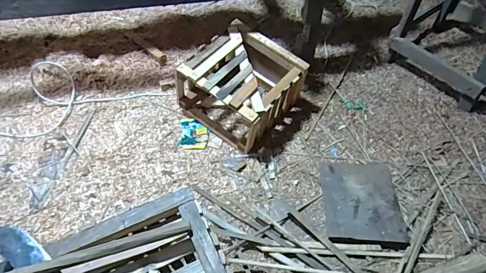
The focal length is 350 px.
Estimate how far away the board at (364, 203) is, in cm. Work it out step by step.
Endpoints: (319, 164), (408, 242)
Real span ≈ 33.3 cm
Span in pixels = √((408 - 319)² + (242 - 164)²) = 118 px
Distance from the camera = focal length · real span / span in pixels = 350 · 33.3 / 118 = 98.8 cm
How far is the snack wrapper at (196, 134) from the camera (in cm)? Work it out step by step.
Endpoints: (192, 119), (192, 149)
Real span ≈ 10.3 cm
Span in pixels = 149 - 119 = 30 px
Distance from the camera = focal length · real span / span in pixels = 350 · 10.3 / 30 = 120.2 cm
